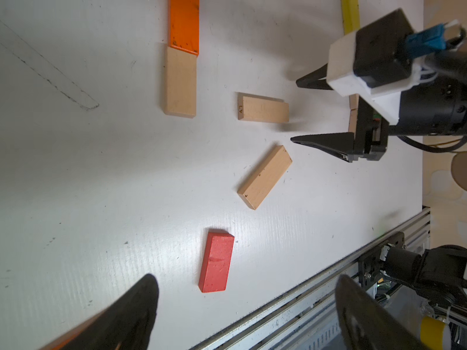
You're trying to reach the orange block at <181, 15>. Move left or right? left
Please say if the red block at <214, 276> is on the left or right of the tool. left
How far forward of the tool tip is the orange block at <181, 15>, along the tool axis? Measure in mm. 177 millimetres
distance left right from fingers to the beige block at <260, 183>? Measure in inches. right 0.7 inches
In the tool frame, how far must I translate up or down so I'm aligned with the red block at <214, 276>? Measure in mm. down 110 millimetres
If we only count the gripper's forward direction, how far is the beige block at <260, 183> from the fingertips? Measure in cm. 15.6 centimetres
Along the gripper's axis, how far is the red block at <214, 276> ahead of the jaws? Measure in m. 0.087 metres
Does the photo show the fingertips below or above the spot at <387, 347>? above
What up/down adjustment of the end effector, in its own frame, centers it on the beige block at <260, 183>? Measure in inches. down 1.3 inches
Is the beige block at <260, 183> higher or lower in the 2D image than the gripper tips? higher
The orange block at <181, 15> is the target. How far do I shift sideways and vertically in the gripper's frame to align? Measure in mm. left 65 millimetres and up 132 millimetres
